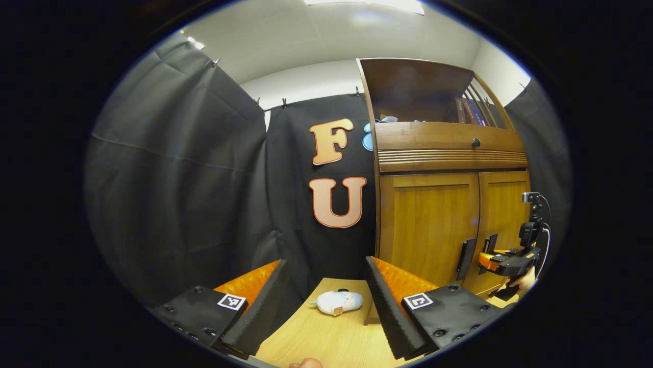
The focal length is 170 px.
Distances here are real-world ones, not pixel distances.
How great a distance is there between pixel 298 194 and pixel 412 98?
0.991 meters

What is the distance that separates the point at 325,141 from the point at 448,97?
2.820 feet

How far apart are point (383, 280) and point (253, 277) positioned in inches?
3.96

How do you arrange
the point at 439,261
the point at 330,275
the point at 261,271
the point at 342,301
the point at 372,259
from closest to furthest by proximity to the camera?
the point at 261,271
the point at 372,259
the point at 439,261
the point at 342,301
the point at 330,275

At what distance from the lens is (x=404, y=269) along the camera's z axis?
33.0 cm

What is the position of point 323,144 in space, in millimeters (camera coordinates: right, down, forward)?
(-15, -290, 984)

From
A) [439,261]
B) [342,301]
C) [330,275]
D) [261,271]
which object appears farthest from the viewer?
[330,275]

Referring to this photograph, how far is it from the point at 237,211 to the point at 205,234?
0.253 metres

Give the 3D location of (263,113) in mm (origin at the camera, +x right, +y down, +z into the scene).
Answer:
(-476, -623, 1064)

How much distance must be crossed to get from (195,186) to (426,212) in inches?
30.29

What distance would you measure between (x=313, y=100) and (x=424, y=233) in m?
1.191

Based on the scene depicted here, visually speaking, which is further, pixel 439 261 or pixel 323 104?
pixel 323 104

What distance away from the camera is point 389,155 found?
0.378 m

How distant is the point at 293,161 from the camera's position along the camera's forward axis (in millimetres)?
1045

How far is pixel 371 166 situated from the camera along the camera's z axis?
88.2 cm

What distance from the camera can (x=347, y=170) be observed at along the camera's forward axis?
920mm

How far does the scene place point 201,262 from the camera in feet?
1.422

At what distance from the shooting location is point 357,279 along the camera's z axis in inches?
34.28

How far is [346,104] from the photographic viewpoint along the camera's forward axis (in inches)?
39.45

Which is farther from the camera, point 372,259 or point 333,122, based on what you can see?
point 333,122

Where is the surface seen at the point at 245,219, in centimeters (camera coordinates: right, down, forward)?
(-44.2, 21.0, 79.6)

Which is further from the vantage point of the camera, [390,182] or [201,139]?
[201,139]

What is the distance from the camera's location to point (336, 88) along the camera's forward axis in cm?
109.3
